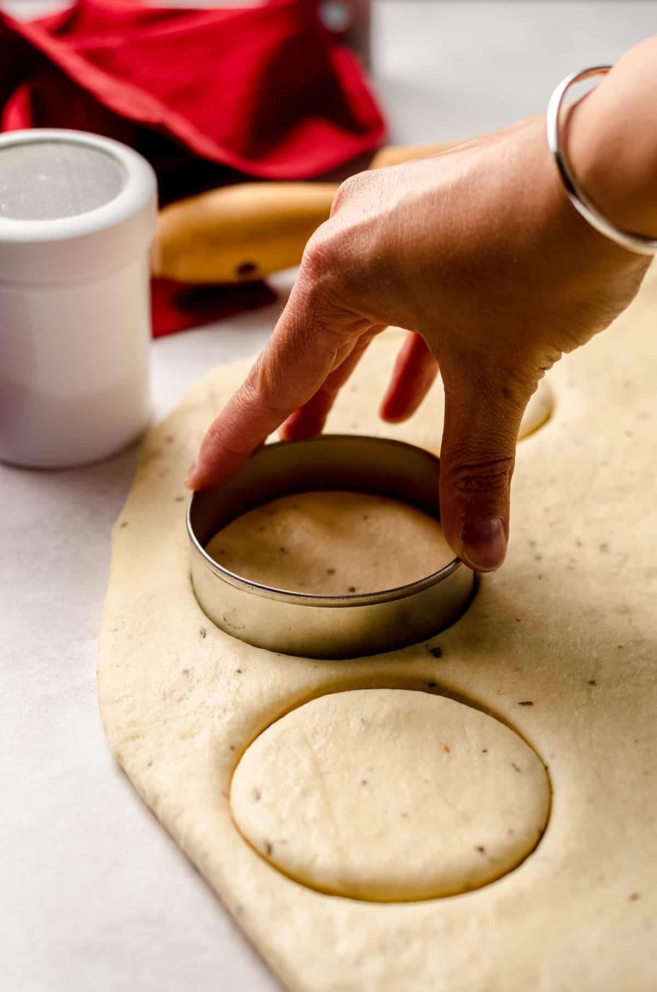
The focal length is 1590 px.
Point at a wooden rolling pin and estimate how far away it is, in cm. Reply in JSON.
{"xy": [252, 225], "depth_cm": 57.9}
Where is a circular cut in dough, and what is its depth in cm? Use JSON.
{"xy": [391, 796], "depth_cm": 39.5}
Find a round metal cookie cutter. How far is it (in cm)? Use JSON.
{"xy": [320, 611], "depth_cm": 41.9}
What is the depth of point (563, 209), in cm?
36.4
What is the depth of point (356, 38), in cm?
74.8
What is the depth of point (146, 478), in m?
0.504
